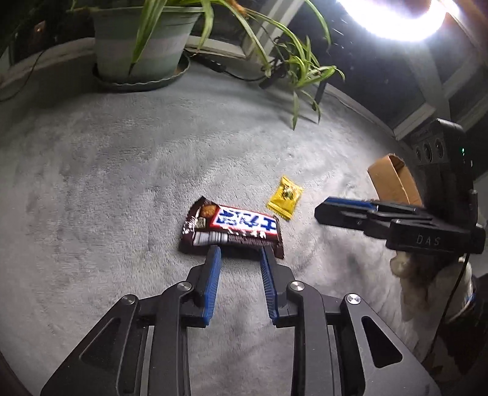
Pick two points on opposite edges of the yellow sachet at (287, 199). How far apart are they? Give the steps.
Physical size ~ 2.7 cm
Opposite edges: (274, 192), (296, 204)
Size in pixels = sqrt((296 - 274)**2 + (204 - 192)**2) = 25 px
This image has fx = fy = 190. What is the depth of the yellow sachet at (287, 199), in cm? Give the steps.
Depth = focal length * physical size / size in pixels = 190 * 2.7 / 25 = 20.5 cm
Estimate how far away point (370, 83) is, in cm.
43.7
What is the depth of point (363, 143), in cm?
39.3
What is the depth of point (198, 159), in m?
0.17
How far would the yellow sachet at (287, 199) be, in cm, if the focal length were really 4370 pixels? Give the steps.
Depth = focal length * physical size / size in pixels = 4370 * 2.7 / 25 = 472.0 cm
